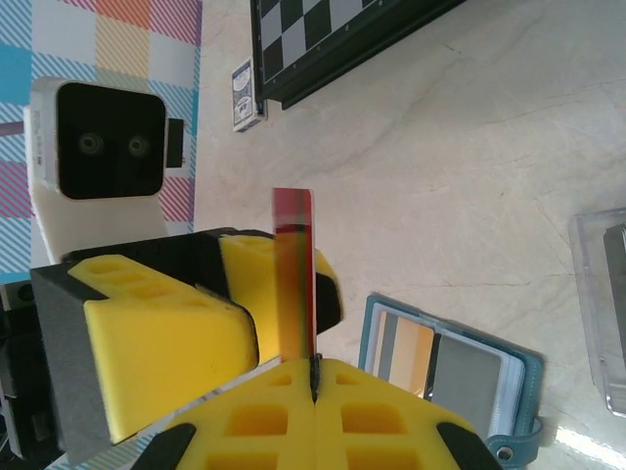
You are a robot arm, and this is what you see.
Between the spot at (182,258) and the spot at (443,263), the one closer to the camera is the spot at (182,258).
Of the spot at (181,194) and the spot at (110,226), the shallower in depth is the spot at (110,226).
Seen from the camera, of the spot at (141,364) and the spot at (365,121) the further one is the spot at (365,121).
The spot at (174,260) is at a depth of 6.5 inches.
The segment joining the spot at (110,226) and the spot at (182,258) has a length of 1.2 inches.
